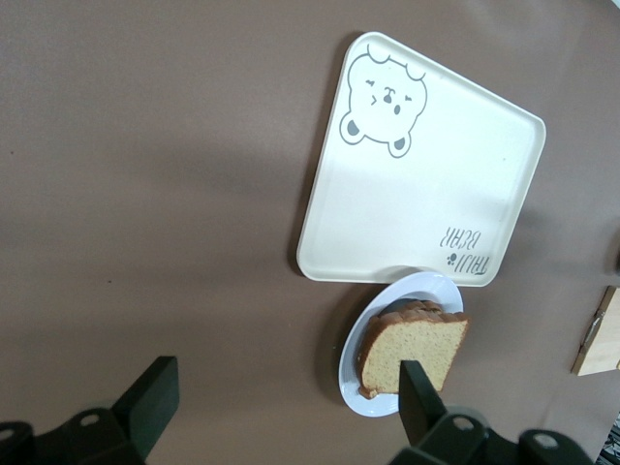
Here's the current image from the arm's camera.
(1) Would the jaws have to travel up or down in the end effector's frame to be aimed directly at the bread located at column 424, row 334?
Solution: down
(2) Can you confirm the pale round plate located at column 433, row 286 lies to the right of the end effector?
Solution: yes
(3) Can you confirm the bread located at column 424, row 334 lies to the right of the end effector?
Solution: yes
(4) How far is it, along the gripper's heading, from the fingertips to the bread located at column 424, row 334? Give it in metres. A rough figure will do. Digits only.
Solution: 0.29
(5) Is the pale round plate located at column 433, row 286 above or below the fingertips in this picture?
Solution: above
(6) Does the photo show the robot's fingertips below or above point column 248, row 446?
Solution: above
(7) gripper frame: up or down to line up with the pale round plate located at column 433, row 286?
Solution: down
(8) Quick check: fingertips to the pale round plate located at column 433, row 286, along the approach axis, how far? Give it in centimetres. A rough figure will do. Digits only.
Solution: 34
